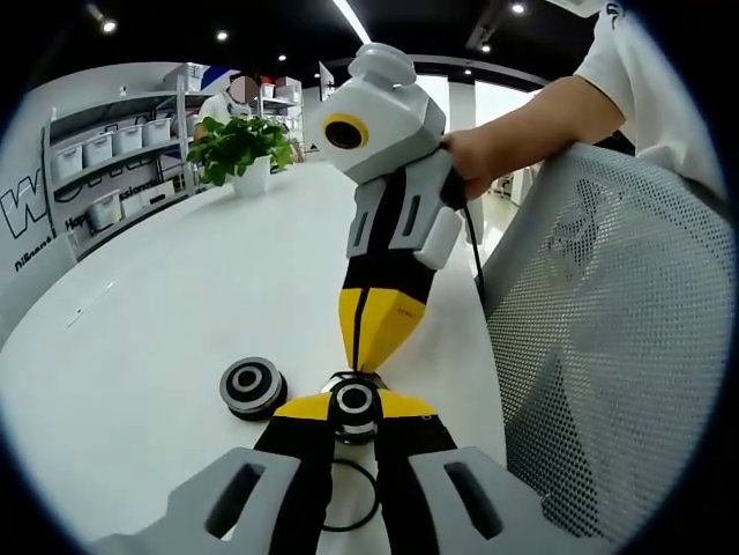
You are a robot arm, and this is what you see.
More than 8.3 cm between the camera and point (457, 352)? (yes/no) yes
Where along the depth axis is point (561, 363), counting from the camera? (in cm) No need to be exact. about 12 cm
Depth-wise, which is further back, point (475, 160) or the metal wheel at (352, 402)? point (475, 160)
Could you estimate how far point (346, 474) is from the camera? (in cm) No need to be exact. about 10 cm
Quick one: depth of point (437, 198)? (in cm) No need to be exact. about 12 cm
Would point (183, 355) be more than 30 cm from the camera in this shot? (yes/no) no
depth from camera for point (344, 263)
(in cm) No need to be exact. about 29 cm
